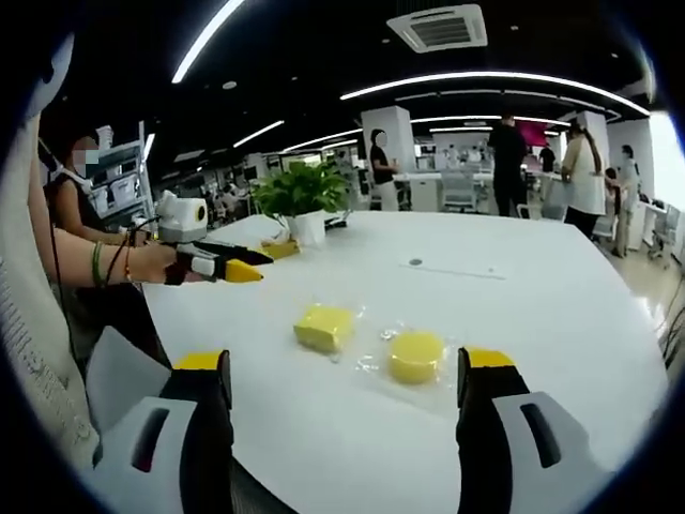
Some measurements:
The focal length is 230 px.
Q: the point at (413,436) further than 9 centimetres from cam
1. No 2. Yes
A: 2
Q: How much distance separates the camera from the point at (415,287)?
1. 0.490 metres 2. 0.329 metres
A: 1
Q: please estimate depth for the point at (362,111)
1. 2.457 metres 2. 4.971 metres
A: 2
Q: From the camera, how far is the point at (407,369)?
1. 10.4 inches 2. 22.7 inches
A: 1
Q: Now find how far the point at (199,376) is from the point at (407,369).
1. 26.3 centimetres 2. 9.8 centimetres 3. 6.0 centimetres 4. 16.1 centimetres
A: 1
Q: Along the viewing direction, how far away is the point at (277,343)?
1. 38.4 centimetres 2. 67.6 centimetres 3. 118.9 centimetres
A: 1
